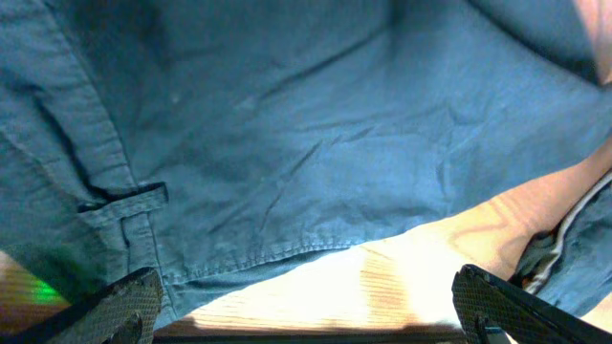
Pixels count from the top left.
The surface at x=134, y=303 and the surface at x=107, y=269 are 12.9cm apart.
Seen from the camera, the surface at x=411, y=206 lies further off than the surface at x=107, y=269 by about 10.4cm.
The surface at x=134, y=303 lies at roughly 8.0cm from the camera.
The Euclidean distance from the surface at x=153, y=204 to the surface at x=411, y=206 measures 21.6cm.
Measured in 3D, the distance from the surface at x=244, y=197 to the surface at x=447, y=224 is 23.6cm.
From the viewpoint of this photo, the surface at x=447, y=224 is 33.4cm away.
